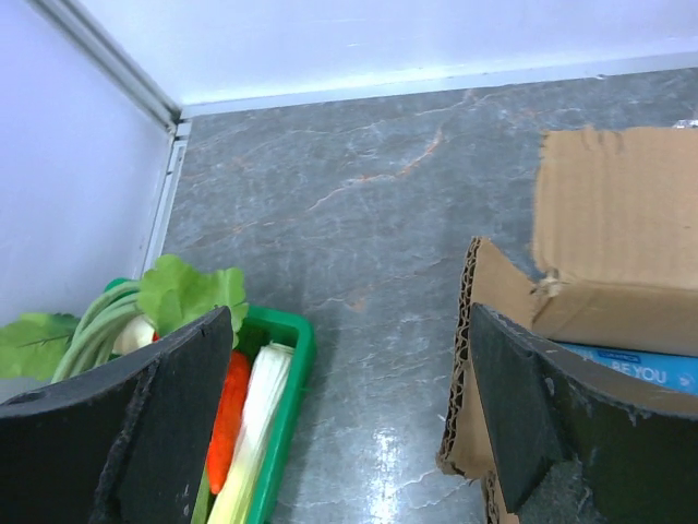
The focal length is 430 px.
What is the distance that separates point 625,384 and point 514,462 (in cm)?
4.0

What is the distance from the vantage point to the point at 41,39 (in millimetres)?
456

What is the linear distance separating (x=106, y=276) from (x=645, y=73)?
67.1 cm

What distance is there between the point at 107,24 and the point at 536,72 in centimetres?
50.9

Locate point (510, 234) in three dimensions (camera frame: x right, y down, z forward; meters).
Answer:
(0.158, -0.029, 0.434)

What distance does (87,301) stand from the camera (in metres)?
0.510

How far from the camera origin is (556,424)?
0.085m

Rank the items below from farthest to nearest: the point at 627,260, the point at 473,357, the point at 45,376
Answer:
the point at 45,376 > the point at 627,260 > the point at 473,357

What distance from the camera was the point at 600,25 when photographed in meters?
0.448

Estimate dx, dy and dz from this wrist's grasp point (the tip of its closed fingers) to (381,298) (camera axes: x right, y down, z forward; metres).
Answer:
(0.029, 0.017, 0.296)

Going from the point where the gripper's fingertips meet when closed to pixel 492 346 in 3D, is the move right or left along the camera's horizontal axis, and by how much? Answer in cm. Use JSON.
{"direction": "right", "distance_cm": 4.2}

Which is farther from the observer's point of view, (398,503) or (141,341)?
(141,341)

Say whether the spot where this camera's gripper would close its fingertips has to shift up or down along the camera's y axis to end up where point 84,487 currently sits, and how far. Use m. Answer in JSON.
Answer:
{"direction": "down", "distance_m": 0.017}

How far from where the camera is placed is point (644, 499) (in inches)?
2.48

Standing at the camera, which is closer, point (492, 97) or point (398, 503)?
point (398, 503)

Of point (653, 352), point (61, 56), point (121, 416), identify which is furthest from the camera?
point (61, 56)

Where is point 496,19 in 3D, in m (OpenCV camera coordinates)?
(0.151, -0.260, 0.453)

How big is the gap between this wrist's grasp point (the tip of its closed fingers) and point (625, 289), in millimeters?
161

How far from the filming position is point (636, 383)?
8.2cm

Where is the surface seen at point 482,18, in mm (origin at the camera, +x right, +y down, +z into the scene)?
(135, -261, 453)

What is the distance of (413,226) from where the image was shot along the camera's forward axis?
46.3cm

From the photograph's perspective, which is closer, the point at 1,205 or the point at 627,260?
the point at 627,260

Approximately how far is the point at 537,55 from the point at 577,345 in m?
0.336

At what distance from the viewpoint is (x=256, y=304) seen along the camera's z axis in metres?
0.479

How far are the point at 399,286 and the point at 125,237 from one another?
0.379 m

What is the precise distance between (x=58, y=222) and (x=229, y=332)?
1.450 feet

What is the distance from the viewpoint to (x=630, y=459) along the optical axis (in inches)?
2.46
